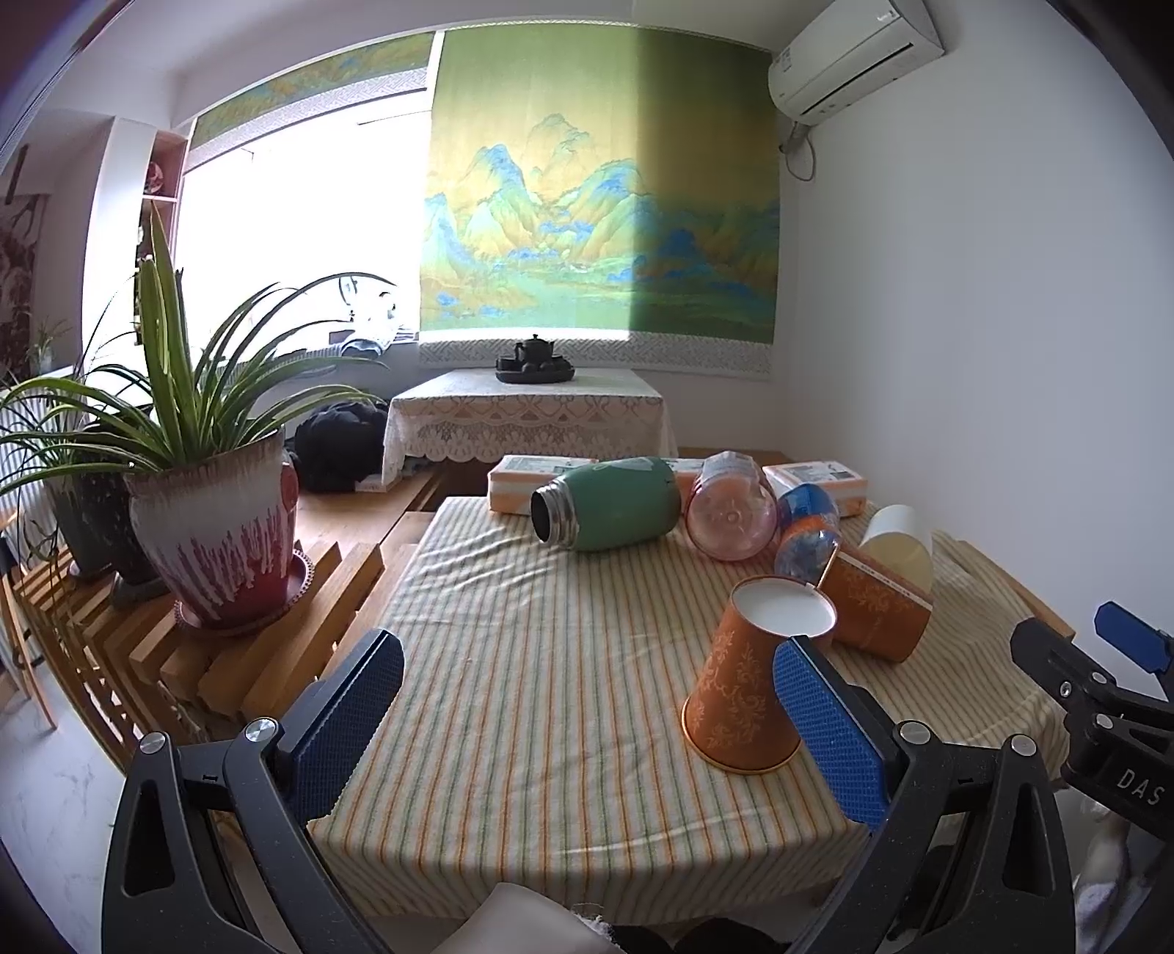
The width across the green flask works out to 7 cm.
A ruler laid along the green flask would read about 13 cm.
